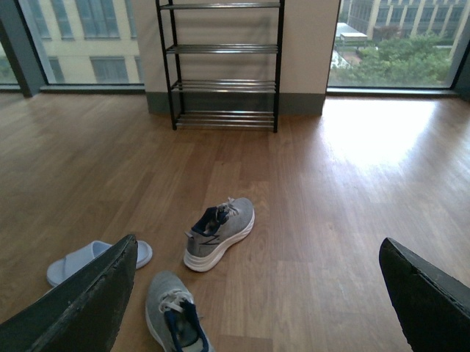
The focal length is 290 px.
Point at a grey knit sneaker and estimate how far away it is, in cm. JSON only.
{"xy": [225, 224], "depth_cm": 70.3}
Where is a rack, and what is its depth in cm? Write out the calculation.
Position in the image: (263, 115)
Edges: (164, 66), (280, 66)
Span in the image = 280 - 164 = 116 px
Physical span ≈ 56.0 cm
Depth = focal length × physical span / span in the image = 290 × 56.0 / 116 = 140.0 cm
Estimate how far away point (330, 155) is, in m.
1.172
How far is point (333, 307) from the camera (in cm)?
62.0
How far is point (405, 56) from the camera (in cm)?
170.8
